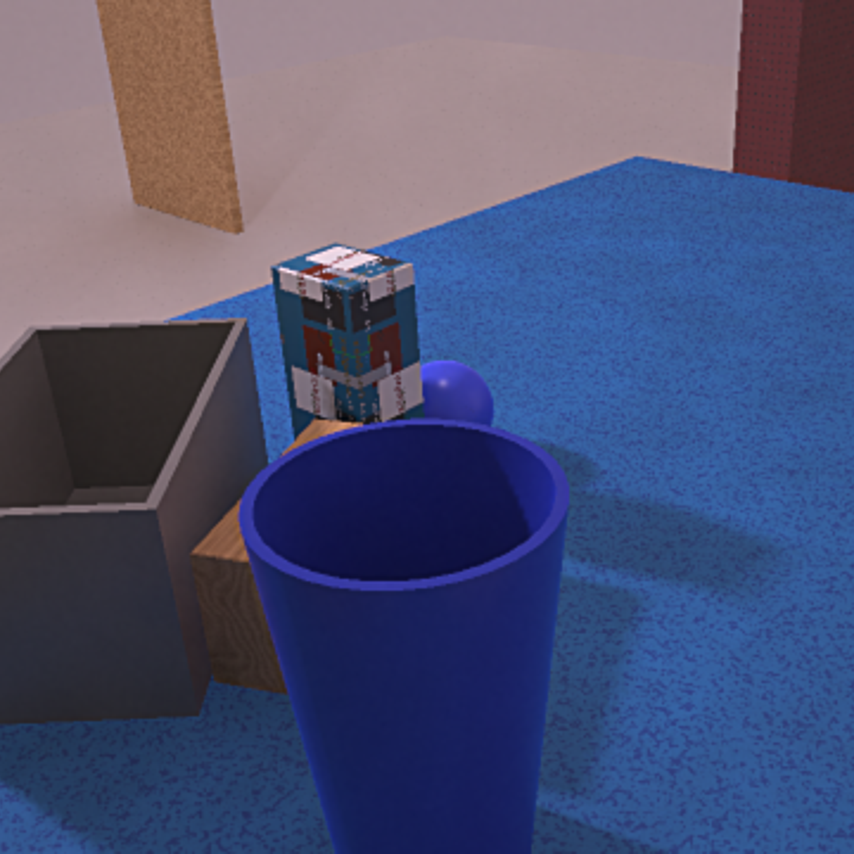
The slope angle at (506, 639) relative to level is 84 deg.
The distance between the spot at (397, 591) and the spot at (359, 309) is 8.5 in.
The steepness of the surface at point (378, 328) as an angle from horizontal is 90 deg.
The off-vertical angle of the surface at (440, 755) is 6 deg.
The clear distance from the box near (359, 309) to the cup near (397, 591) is 5.5 in.
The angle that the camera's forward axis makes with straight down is 63 deg.
